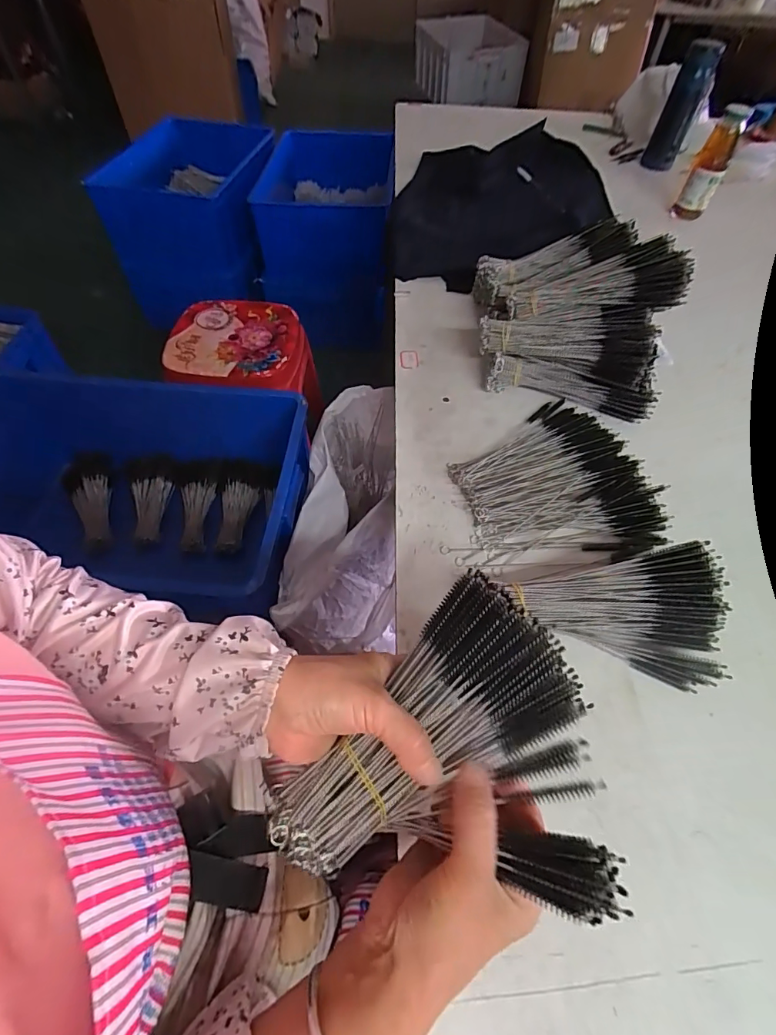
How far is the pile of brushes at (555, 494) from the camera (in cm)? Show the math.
Edges: (455, 486), (663, 486)
True size ≈ 23.3 cm
Size in pixels = 663 - 455 = 208 px
Focal length ≈ 460 px
Depth = focal length * true size / size in pixels = 460 * 23.3 / 208 = 51.5 cm
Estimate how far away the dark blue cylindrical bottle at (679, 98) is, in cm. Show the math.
Edges: (713, 40), (655, 171)
True size ≈ 29.5 cm
Size in pixels = sqrt((713 - 655)^2 + (171 - 40)^2) = 143 px
Depth = focal length * true size / size in pixels = 460 * 29.5 / 143 = 94.9 cm
